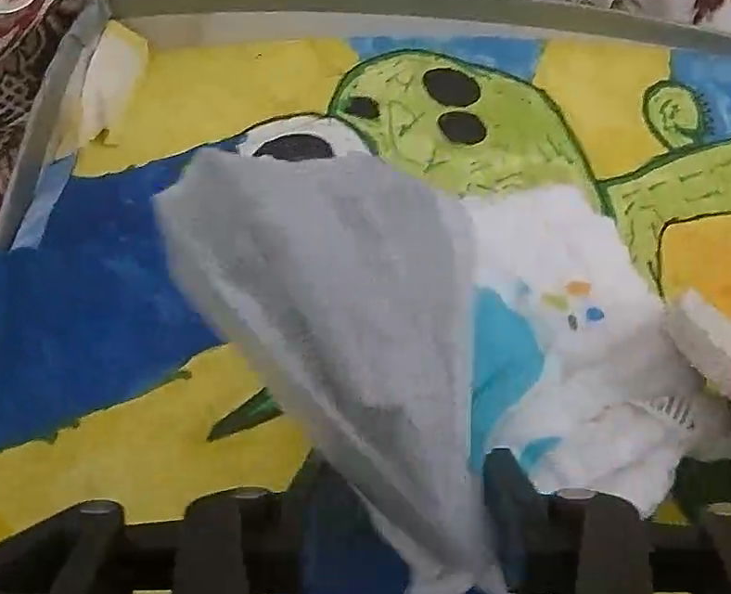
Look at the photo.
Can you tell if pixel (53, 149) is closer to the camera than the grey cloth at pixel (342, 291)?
No
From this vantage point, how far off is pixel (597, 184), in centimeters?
It's 26.7 centimeters away.
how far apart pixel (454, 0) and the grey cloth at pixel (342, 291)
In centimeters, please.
The distance is about 21.7 centimeters.
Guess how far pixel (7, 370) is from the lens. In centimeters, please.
It's about 17.1 centimeters away.
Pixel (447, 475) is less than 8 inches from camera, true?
Yes
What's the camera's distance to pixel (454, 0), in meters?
Depth: 0.289 meters.
